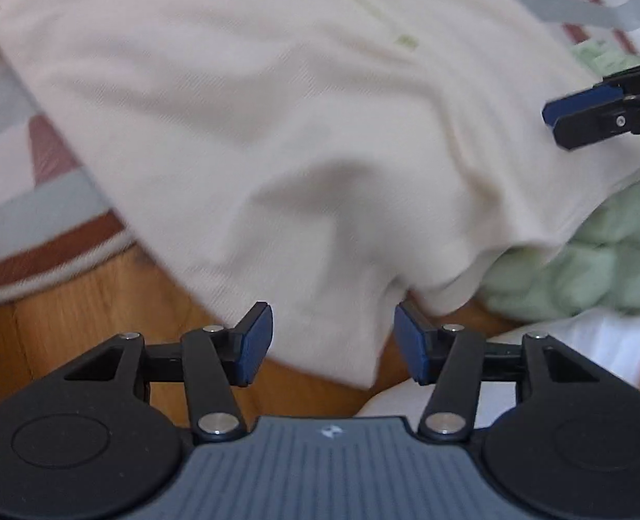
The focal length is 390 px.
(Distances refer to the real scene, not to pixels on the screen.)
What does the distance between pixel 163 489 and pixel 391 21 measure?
1.242 feet

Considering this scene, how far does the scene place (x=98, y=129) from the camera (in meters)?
0.24

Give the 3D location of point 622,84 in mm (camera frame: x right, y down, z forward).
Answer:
(205, -116, 182)

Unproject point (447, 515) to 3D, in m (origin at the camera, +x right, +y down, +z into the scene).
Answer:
(0.017, 0.036, 0.043)

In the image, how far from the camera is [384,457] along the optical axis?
57 mm

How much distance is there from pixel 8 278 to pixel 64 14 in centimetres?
25.6

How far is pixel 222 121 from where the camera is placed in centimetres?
25.7

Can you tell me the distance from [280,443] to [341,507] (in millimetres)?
17

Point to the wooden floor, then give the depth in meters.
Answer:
(65, 331), 0.212 meters

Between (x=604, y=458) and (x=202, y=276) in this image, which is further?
(x=202, y=276)

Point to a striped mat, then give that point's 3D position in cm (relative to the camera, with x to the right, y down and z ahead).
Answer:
[557, 5], at (39.0, -41.2, 44.1)

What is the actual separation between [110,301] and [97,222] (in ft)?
0.18

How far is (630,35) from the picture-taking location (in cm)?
49.4

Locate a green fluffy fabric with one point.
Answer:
(636, 242)

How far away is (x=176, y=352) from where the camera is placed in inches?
3.87

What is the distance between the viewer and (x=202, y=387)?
0.08m

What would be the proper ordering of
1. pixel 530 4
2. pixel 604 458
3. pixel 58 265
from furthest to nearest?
pixel 530 4 → pixel 58 265 → pixel 604 458

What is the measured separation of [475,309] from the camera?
0.923 feet

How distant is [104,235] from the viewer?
0.764 ft

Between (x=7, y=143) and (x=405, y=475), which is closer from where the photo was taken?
(x=405, y=475)
